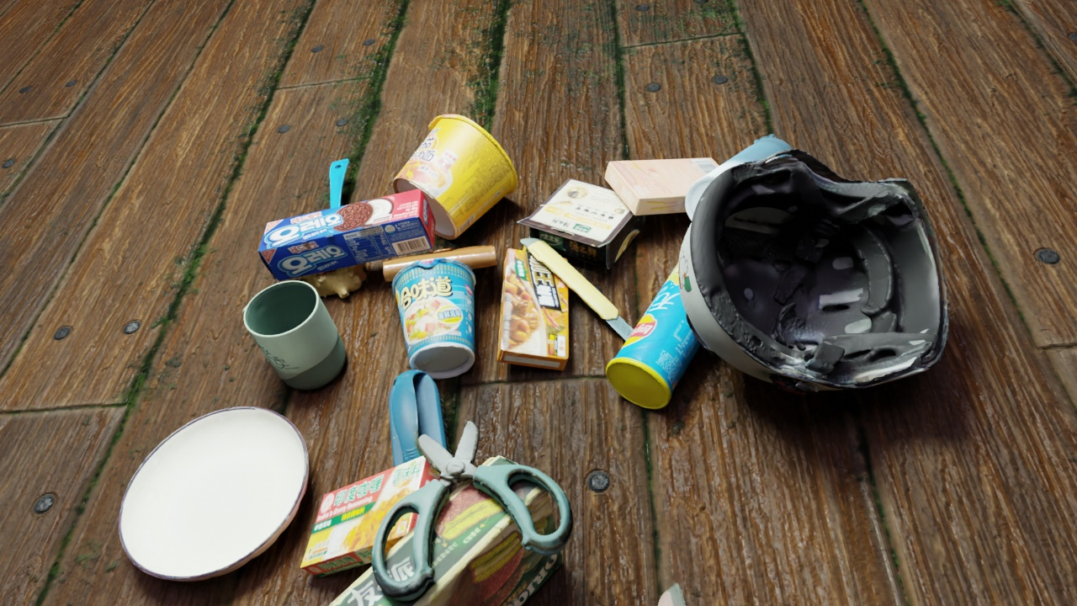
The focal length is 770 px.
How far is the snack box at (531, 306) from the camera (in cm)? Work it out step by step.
Edge pixels: (527, 251), (520, 365)
Actual size across the line of sight ≈ 13.1 cm
Size in pixels = √((527 − 520)² + (365 − 251)²) = 114 px
Distance from the camera = focal length × actual size ÷ size in pixels = 770 × 13.1 ÷ 114 = 88.5 cm
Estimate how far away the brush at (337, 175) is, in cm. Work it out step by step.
Edge pixels: (348, 159), (317, 289)
Actual size across the line of sight ≈ 17.9 cm
Size in pixels = √((348 − 317)² + (289 − 159)²) = 134 px
Distance from the camera = focal length × actual size ÷ size in pixels = 770 × 17.9 ÷ 134 = 102.9 cm
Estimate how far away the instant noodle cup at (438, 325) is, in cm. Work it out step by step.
Edge pixels: (434, 258), (435, 379)
Actual size across the line of sight ≈ 13.5 cm
Size in pixels = √((435 − 434)² + (379 − 258)²) = 121 px
Distance from the camera = focal length × actual size ÷ size in pixels = 770 × 13.5 ÷ 121 = 85.9 cm
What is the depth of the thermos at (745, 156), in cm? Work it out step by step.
Edge pixels: (684, 207), (780, 139)
Actual size across the line of sight ≈ 13.8 cm
Size in pixels = √((780 − 684)² + (207 − 139)²) = 118 px
Distance from the camera = focal length × actual size ÷ size in pixels = 770 × 13.8 ÷ 118 = 90.1 cm
